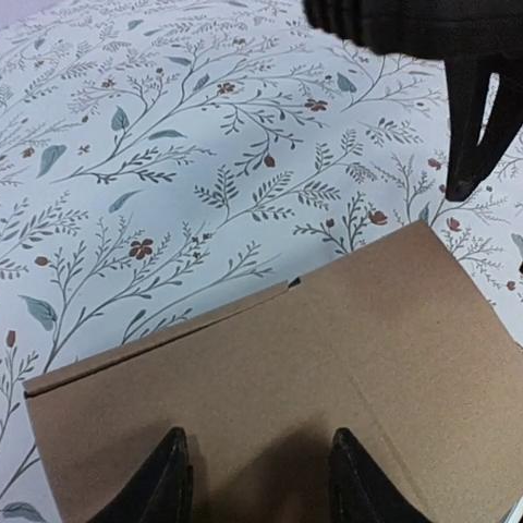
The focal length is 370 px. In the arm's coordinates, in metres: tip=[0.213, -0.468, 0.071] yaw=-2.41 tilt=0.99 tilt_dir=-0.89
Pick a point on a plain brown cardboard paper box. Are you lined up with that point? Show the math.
Plain brown cardboard paper box: pixel (372, 349)
Spot straight below the gripper: (259, 448)
Gap right in the picture ≈ 0.036 m
Gap up in the picture ≈ 0.030 m
Picture right, in the arm's axes = (cos(yaw), sin(yaw)) = (cos(-2.41), sin(-2.41)) = (-0.744, -0.668)
Picture up, in the arm's axes = (-sin(yaw), cos(yaw)) = (0.668, -0.744)
Move = gap right × picture right + gap up × picture up = 0.036 × (-0.744, -0.668) + 0.030 × (0.668, -0.744) = (-0.007, -0.046) m
Target = tip + move = (0.213, -0.468) + (-0.007, -0.046) = (0.206, -0.514) m
Distance to move = √((-0.007)² + (-0.046)²) = 0.047 m
Lined up (within 0.02 m)? 0.047 ≥ 0.02, so no
